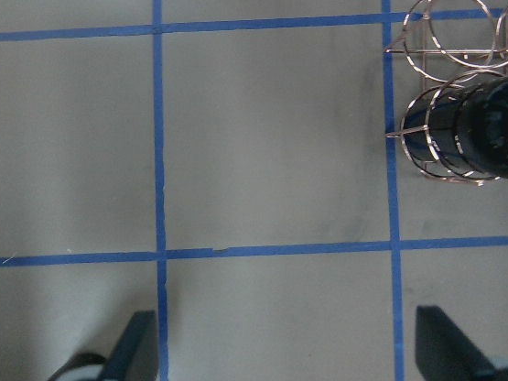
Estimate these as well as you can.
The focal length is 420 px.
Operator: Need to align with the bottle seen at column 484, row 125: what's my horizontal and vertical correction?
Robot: Right by 13.9 cm / up by 7.1 cm
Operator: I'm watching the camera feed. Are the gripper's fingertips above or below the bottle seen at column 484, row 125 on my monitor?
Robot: Below
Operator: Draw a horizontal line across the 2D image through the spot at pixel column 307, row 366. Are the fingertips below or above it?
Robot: Above
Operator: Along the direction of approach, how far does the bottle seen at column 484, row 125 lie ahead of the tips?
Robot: 12.2 cm
